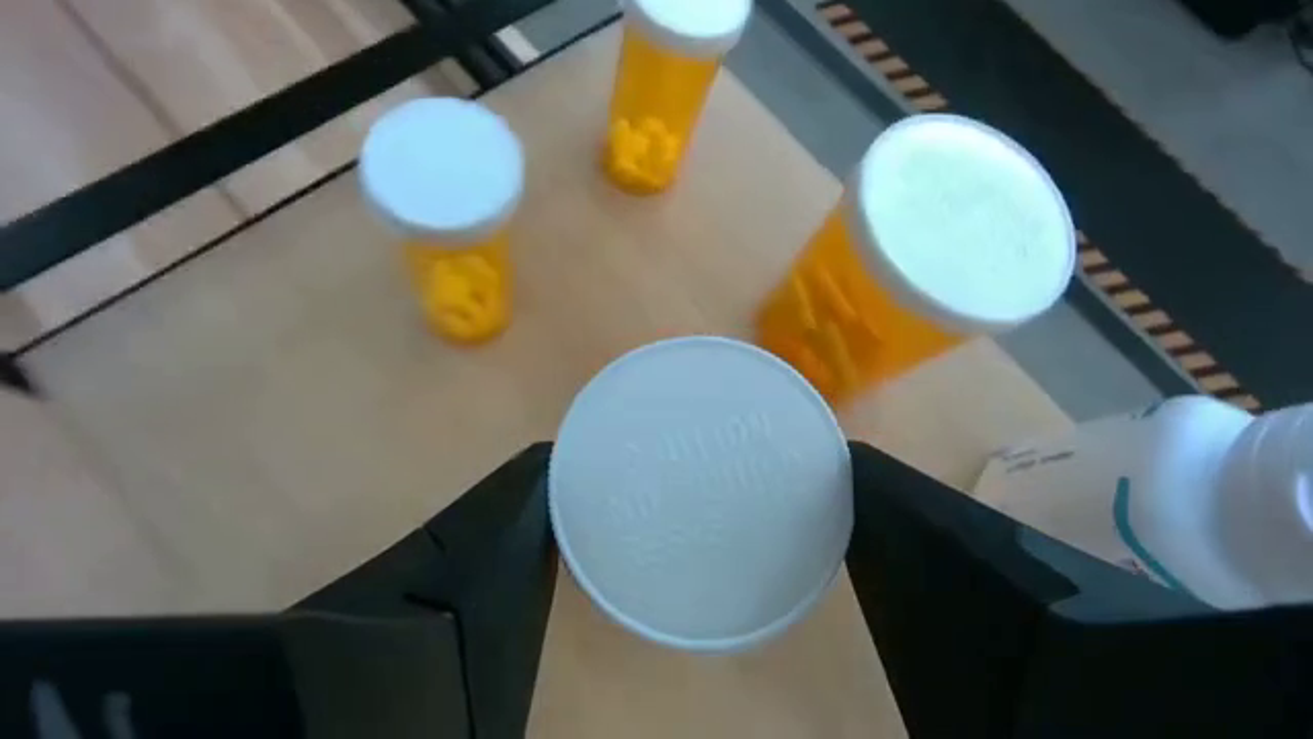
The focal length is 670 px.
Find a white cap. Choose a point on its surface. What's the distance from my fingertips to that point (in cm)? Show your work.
Where the fingertips would meet: at (717, 485), depth ≈ 10.9 cm
White cap: at (700, 473), depth ≈ 9.3 cm
Forward = object depth - fingertip depth = 9.3 - 10.9 = -1.6 cm
Right of the fingertips ≈ -0.4 cm
Down from the fingertips ≈ -0.4 cm
Total distance = √(forward² + right² + down²) = √((-1.6)² + (-0.4)² + (-0.4)²) = 1.7 cm
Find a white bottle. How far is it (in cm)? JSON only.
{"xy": [1170, 485], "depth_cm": 11.9}
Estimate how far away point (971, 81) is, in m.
1.616
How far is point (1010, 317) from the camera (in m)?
0.117
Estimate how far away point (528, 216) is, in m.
0.177
